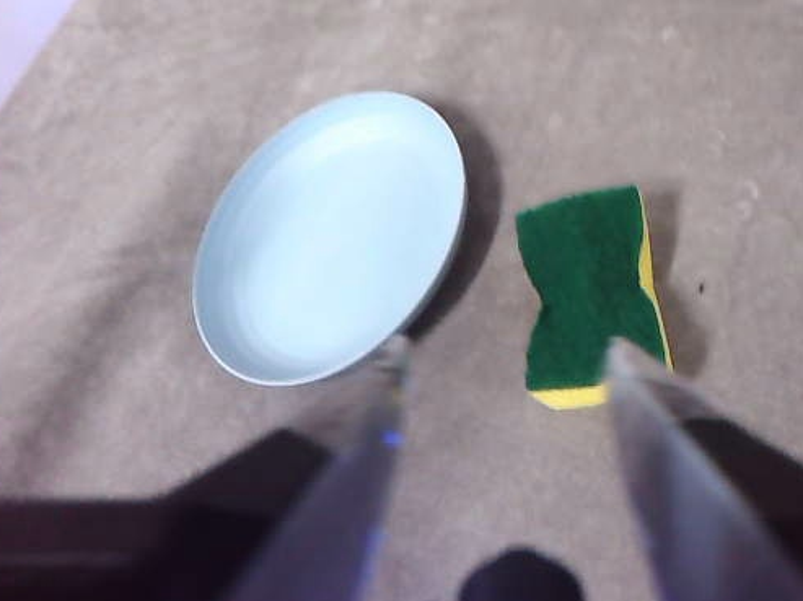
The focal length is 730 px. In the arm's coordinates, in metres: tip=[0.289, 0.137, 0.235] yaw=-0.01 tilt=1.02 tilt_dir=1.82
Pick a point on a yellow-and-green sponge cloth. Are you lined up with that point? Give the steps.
Yellow-and-green sponge cloth: at (585, 250)
Going straight down, the gripper lands at: (713, 566)
Error right in the picture ≈ -0.034 m
Error up in the picture ≈ 0.138 m
Picture right, in the arm's axes = (cos(yaw), sin(yaw)) = (cos(-0.01), sin(-0.01)) = (1.000, -0.010)
Picture up, in the arm's axes = (-sin(yaw), cos(yaw)) = (0.010, 1.000)
Move = error right × picture right + error up × picture up = -0.034 × (1.000, -0.010) + 0.138 × (0.010, 1.000) = (-0.033, 0.138) m
New position = tip + move = (0.289, 0.137) + (-0.033, 0.138) = (0.256, 0.275) m
Distance to move = √((-0.033)² + 0.138²) = 0.142 m
Lined up (within 0.02 m)? 0.142 ≥ 0.02, so no
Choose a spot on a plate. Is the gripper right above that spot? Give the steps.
Plate: at (328, 241)
Going straight down, the gripper lands at: (713, 566)
Error right in the picture ≈ -0.217 m
Error up in the picture ≈ 0.204 m
Picture right, in the arm's axes = (cos(yaw), sin(yaw)) = (cos(-0.01), sin(-0.01)) = (1.000, -0.010)
Picture up, in the arm's axes = (-sin(yaw), cos(yaw)) = (0.010, 1.000)
Move = error right × picture right + error up × picture up = -0.217 × (1.000, -0.010) + 0.204 × (0.010, 1.000) = (-0.215, 0.206) m
New position = tip + move = (0.289, 0.137) + (-0.215, 0.206) = (0.074, 0.343) m
Distance to move = √((-0.215)² + 0.206²) = 0.298 m
Lined up (within 0.02 m)? 0.298 ≥ 0.02, so no
